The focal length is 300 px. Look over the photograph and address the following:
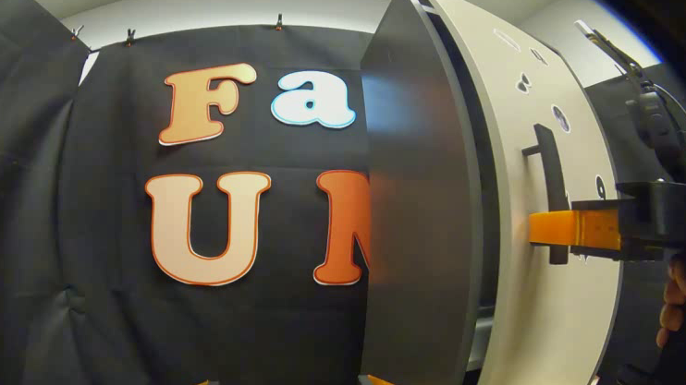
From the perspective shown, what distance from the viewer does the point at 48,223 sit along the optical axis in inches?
18.96

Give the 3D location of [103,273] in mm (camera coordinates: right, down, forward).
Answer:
(-621, 214, 556)

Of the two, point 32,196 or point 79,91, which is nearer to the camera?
point 32,196

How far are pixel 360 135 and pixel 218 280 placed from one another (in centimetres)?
55.6

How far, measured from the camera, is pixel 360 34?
3.139ft

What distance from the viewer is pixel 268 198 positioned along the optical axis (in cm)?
68.6

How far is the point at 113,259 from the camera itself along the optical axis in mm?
592

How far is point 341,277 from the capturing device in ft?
2.166

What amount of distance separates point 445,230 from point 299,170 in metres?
0.445

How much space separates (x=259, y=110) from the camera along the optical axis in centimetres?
75.5

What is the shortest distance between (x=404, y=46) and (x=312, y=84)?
0.408m

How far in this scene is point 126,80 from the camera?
69.9 cm

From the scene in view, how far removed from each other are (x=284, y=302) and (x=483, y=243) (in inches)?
19.67

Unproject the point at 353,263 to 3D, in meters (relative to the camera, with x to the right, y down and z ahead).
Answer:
(0.028, 0.187, 0.673)

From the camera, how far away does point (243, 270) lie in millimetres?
633

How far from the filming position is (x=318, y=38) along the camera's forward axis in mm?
903

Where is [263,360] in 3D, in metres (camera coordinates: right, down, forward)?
(-0.179, 0.461, 0.589)

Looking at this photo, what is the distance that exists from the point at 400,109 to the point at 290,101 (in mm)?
378

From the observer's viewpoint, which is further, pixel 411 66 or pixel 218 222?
pixel 218 222

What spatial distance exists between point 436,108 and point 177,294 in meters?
0.700

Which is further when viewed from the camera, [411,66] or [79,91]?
[79,91]
